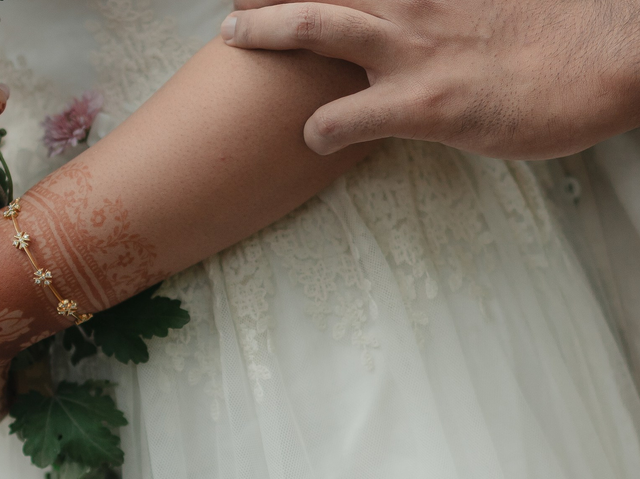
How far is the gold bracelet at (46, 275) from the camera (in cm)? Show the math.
Endpoints: (4, 207), (80, 324)
Real size ≈ 6.1 cm
Size in the image = √((80 − 4)² + (324 − 207)²) = 140 px
Focal length ≈ 2610 px
Depth = focal length × real size ÷ size in the image = 2610 × 6.1 ÷ 140 = 113.7 cm
